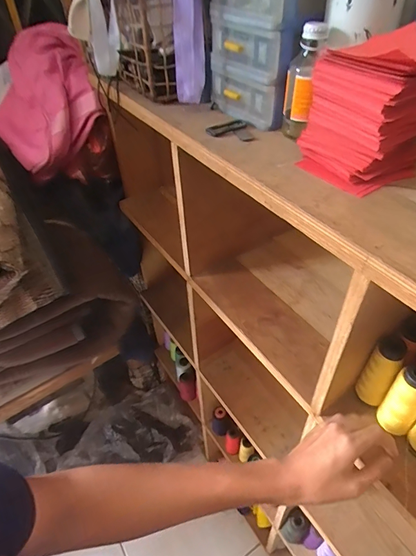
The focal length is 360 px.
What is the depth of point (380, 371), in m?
0.463
